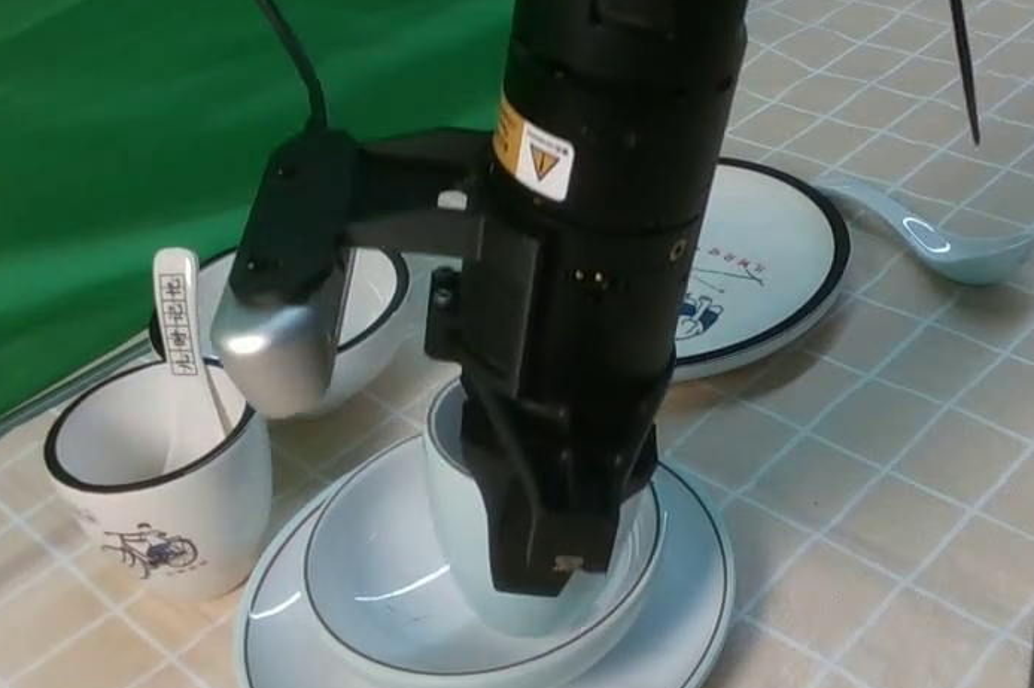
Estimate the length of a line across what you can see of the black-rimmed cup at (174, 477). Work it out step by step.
Actual size ≈ 9.4 cm
Opposite edges: (108, 378), (244, 582)
Apparent size = √((244 - 108)² + (582 - 378)²) = 245 px
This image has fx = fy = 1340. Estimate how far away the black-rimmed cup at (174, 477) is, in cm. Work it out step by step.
Depth = focal length · actual size / apparent size = 1340 · 9.4 / 245 = 51.4 cm
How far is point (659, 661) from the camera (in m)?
0.462
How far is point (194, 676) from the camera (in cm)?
49.2
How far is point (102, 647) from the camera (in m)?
0.509
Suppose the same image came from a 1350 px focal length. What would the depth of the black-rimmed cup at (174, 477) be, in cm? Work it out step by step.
Depth = focal length · actual size / apparent size = 1350 · 9.4 / 245 = 51.8 cm
